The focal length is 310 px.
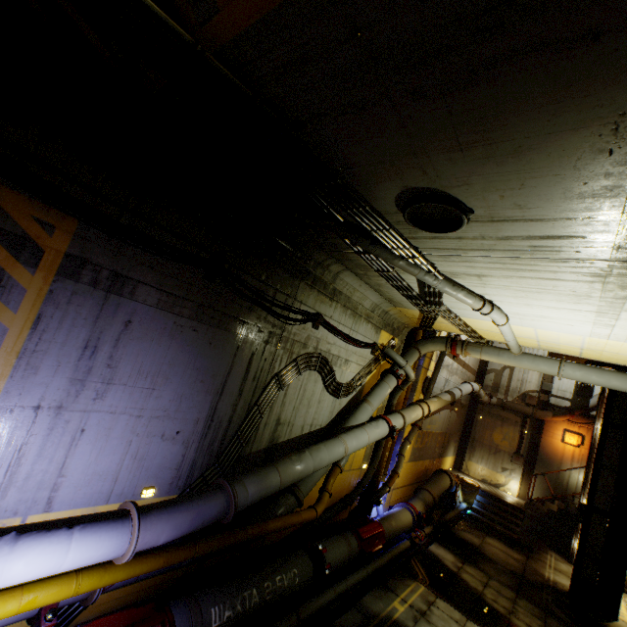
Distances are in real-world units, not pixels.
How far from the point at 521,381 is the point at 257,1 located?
2200 cm

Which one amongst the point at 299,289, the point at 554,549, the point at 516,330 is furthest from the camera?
the point at 554,549

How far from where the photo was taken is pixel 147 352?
185 inches

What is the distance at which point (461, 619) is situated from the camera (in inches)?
305

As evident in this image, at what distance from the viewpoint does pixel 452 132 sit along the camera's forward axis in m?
2.74

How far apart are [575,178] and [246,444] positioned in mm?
6500

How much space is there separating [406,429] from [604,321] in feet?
28.5

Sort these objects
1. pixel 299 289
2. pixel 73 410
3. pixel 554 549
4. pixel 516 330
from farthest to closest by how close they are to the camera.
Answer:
pixel 554 549
pixel 516 330
pixel 299 289
pixel 73 410

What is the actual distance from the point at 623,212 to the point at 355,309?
6006mm

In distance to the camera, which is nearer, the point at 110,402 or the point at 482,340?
the point at 110,402

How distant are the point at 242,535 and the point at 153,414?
2537 millimetres

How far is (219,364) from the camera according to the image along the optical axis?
18.6ft

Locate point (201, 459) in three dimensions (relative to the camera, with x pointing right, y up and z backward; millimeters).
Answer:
(-2036, -2659, -5691)

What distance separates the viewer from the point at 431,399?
37.6ft

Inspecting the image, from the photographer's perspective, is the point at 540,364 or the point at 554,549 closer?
the point at 540,364

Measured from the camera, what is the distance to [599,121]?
2242 mm

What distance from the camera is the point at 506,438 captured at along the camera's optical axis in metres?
18.5

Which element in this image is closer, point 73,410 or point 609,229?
point 609,229

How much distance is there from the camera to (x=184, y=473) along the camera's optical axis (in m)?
5.48

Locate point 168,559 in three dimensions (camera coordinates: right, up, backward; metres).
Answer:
(-1.97, -3.36, -4.27)

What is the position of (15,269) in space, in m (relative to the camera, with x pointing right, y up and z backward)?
(-3.32, 0.48, -3.49)

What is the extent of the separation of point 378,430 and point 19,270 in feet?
25.4

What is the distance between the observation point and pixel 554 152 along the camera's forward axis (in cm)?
260
